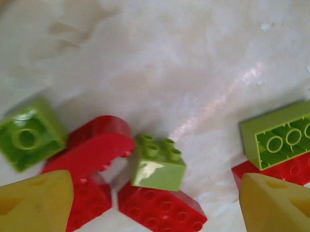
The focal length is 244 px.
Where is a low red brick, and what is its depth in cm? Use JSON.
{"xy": [282, 171], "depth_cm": 18.7}
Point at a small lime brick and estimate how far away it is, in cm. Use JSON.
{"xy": [25, 134], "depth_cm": 14.0}
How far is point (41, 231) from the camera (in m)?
0.070
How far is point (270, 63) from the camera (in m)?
0.184
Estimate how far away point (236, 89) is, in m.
0.183
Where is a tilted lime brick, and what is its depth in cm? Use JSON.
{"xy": [157, 161], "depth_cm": 14.9}
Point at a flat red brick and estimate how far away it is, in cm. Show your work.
Position in the image: (162, 210)
Edges: (124, 185), (199, 231)
Size in the image = √((199 − 124)² + (231 − 185)²) = 88 px
Actual size ≈ 6.5 cm
Distance from the camera = focal length × actual size / size in the image = 244 × 6.5 / 88 = 18.0 cm
